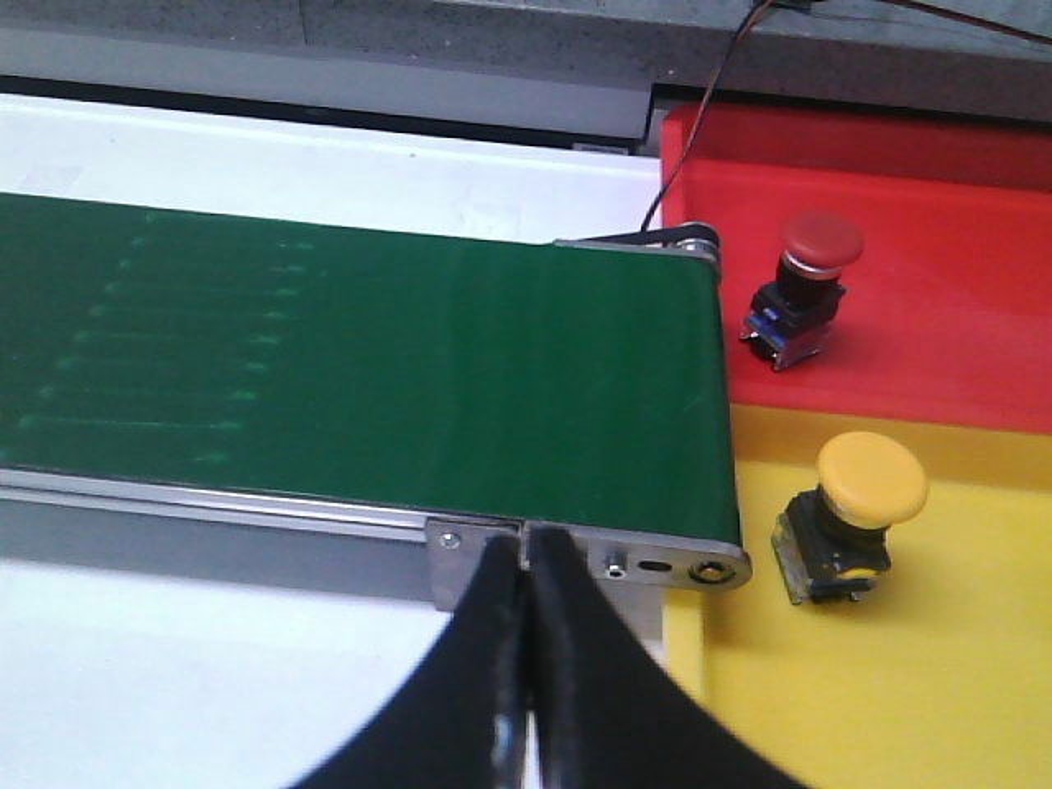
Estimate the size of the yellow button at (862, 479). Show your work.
Physical span ≈ 3.6 cm
Edge pixels: (821, 479), (926, 479)
Span in the image = 926 − 821 = 105 px
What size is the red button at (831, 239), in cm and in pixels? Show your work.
Physical span ≈ 3.5 cm
Edge pixels: (783, 239), (862, 239)
Span in the image = 862 − 783 = 79 px
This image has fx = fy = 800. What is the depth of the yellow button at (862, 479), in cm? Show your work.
Depth = focal length × physical span ÷ span in the image = 800 × 3.6 ÷ 105 = 27.4 cm
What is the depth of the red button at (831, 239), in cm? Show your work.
Depth = focal length × physical span ÷ span in the image = 800 × 3.5 ÷ 79 = 35.4 cm
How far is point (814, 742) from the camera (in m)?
0.299
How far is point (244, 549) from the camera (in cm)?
34.2
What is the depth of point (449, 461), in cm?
29.5
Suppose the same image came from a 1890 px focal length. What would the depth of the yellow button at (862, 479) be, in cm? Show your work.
Depth = focal length × physical span ÷ span in the image = 1890 × 3.6 ÷ 105 = 64.8 cm
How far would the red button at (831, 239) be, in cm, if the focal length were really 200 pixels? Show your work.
Depth = focal length × physical span ÷ span in the image = 200 × 3.5 ÷ 79 = 8.9 cm
